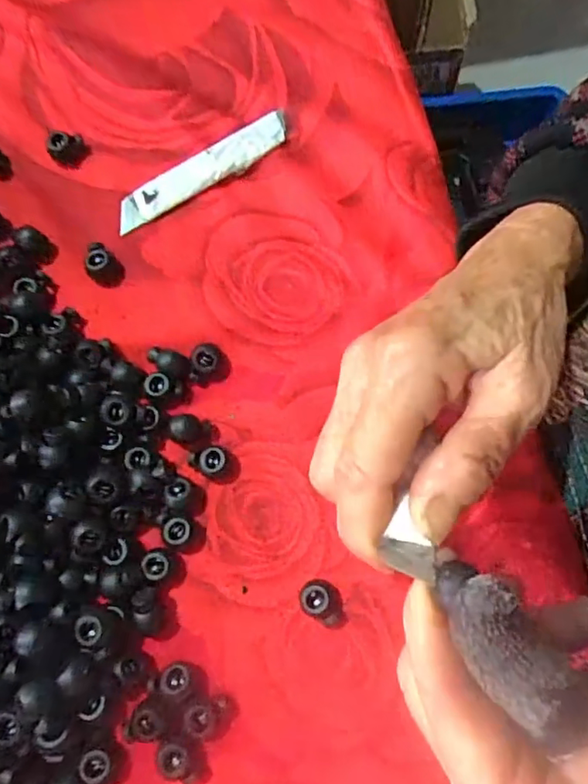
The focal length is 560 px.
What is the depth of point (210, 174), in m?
0.29
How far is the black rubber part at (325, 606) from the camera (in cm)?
23.8
